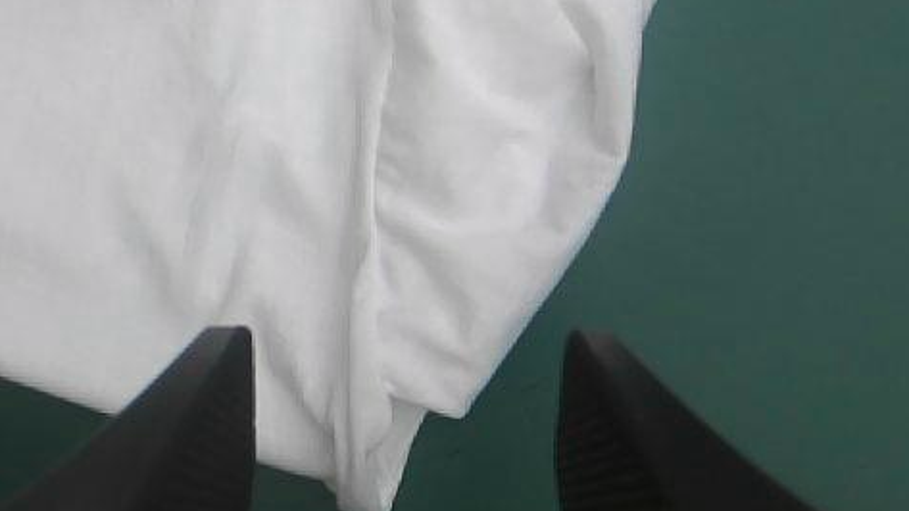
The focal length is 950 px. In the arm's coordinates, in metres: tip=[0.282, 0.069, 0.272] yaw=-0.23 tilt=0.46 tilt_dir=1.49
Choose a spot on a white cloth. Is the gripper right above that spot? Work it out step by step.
White cloth: at (187, 29)
Spot straight below the gripper: (436, 304)
Error right in the picture ~ -0.088 m
Error up in the picture ~ 0.089 m
Picture right, in the arm's axes = (cos(yaw), sin(yaw)) = (cos(-0.23), sin(-0.23)) = (0.974, -0.228)
Picture up, in the arm's axes = (-sin(yaw), cos(yaw)) = (0.228, 0.974)
Move = error right * picture right + error up * picture up = -0.088 * (0.974, -0.228) + 0.089 * (0.228, 0.974) = (-0.065, 0.107) m
Goal = tip + move = (0.282, 0.069) + (-0.065, 0.107) = (0.217, 0.176) m
Length of the move = sqrt((-0.065)**2 + 0.107**2) = 0.125 m
Lined up (within 0.02 m)? 0.125 >= 0.02, so no
